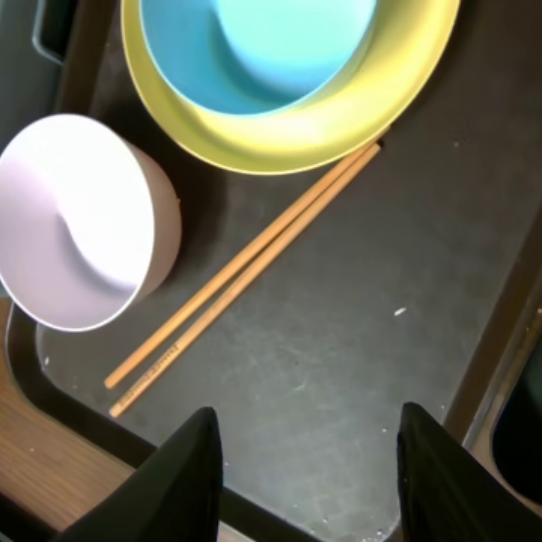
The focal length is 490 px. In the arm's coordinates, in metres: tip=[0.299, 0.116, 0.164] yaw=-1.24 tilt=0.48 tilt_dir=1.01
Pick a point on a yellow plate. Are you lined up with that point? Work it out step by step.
Yellow plate: pixel (289, 142)
Spot straight below the gripper: (403, 317)
Gap right in the picture ≈ -0.062 m
Gap up in the picture ≈ 0.093 m
Picture right, in the arm's axes = (cos(yaw), sin(yaw)) = (cos(-1.24), sin(-1.24)) = (0.325, -0.946)
Picture up, in the arm's axes = (-sin(yaw), cos(yaw)) = (0.946, 0.325)
Move = gap right × picture right + gap up × picture up = -0.062 × (0.325, -0.946) + 0.093 × (0.946, 0.325) = (0.068, 0.089) m
Target = tip + move = (0.299, 0.116) + (0.068, 0.089) = (0.367, 0.205) m
Distance to move = √(0.068² + 0.089²) = 0.112 m
Lined up (within 0.02 m)? 0.112 ≥ 0.02, so no
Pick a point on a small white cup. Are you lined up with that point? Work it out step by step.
Small white cup: pixel (82, 197)
Spot straight below the gripper: (403, 317)
Gap right in the picture ≈ -0.199 m
Gap up in the picture ≈ 0.066 m
Picture right, in the arm's axes = (cos(yaw), sin(yaw)) = (cos(-1.24), sin(-1.24)) = (0.325, -0.946)
Picture up, in the arm's axes = (-sin(yaw), cos(yaw)) = (0.946, 0.325)
Move = gap right × picture right + gap up × picture up = -0.199 × (0.325, -0.946) + 0.066 × (0.946, 0.325) = (-0.002, 0.210) m
Target = tip + move = (0.299, 0.116) + (-0.002, 0.210) = (0.297, 0.326) m
Distance to move = √((-0.002)² + 0.210²) = 0.210 m
Lined up (within 0.02 m)? 0.210 ≥ 0.02, so no
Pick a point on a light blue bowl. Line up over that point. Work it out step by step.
Light blue bowl: pixel (249, 54)
Spot straight below the gripper: (403, 317)
Gap right in the picture ≈ -0.086 m
Gap up in the picture ≈ 0.143 m
Picture right, in the arm's axes = (cos(yaw), sin(yaw)) = (cos(-1.24), sin(-1.24)) = (0.325, -0.946)
Picture up, in the arm's axes = (-sin(yaw), cos(yaw)) = (0.946, 0.325)
Move = gap right × picture right + gap up × picture up = -0.086 × (0.325, -0.946) + 0.143 × (0.946, 0.325) = (0.107, 0.128) m
Target = tip + move = (0.299, 0.116) + (0.107, 0.128) = (0.406, 0.244) m
Distance to move = √(0.107² + 0.128²) = 0.167 m
Already lined up (within 0.02 m)? 0.167 ≥ 0.02, so no
